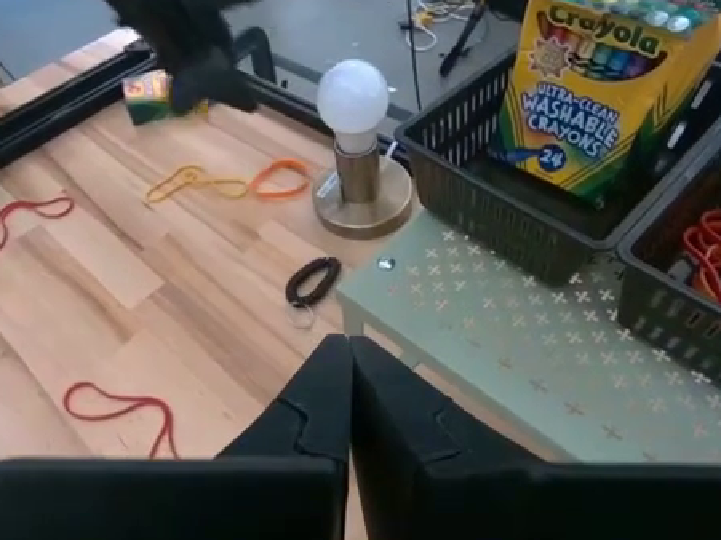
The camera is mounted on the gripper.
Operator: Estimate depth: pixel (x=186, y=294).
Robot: That's 45.6 cm.
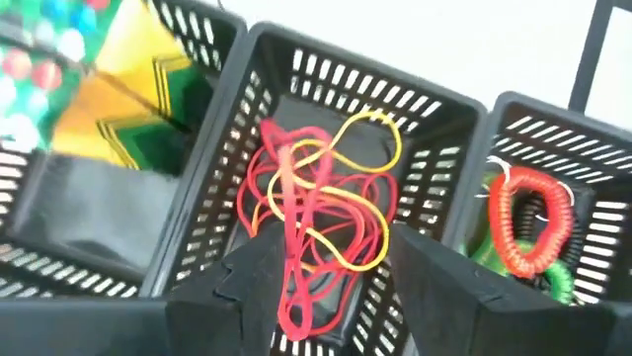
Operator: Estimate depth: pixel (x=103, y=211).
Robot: That's 18.0 cm.
